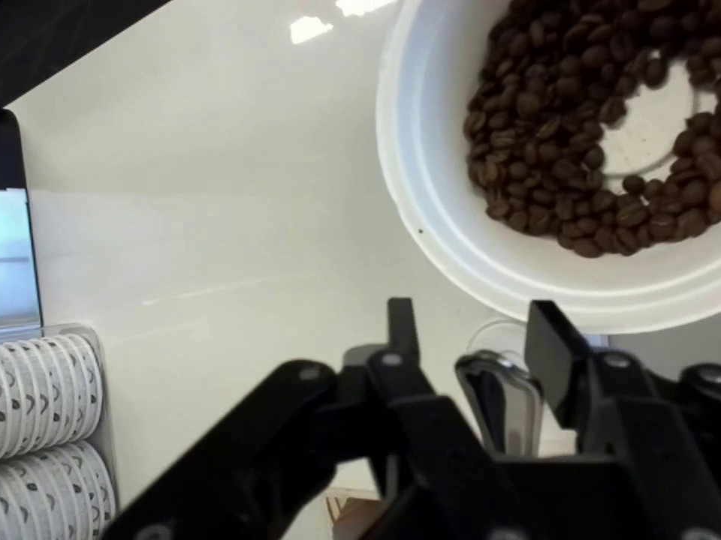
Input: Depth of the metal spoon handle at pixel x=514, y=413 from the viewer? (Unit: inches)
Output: ~7.7 inches
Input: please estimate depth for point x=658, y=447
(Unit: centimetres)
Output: ~8.9 centimetres
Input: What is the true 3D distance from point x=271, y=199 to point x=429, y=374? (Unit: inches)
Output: ~5.6 inches
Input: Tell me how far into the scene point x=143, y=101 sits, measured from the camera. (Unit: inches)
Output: ~16.0 inches
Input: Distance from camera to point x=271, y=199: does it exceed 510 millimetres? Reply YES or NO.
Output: NO
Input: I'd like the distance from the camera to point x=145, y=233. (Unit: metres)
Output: ~0.419 metres
